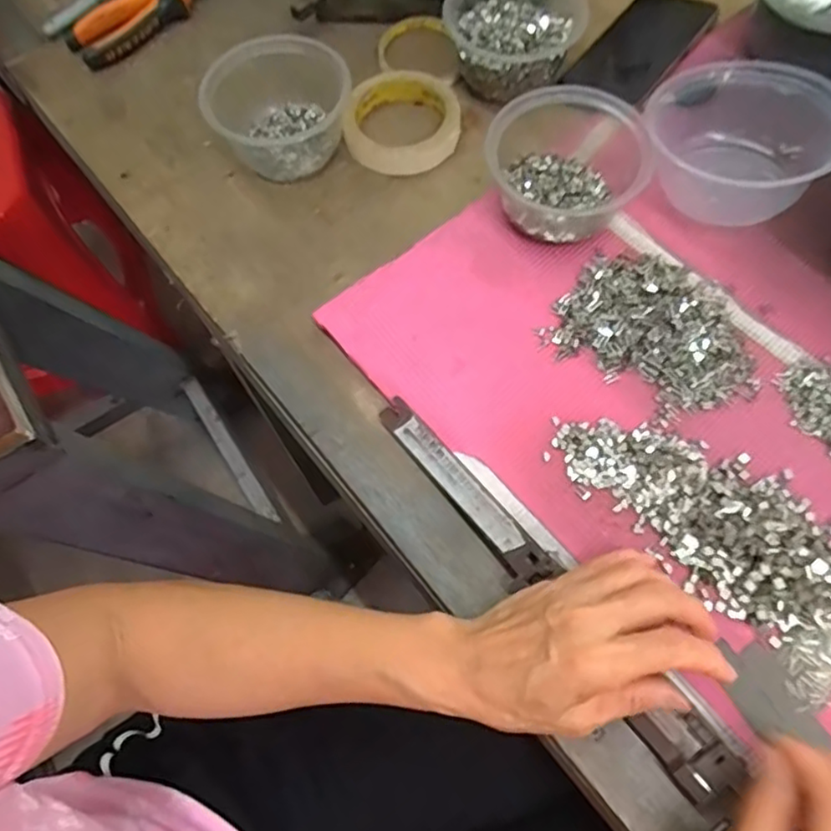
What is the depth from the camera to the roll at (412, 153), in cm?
55.0
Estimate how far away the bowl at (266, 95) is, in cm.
53.0
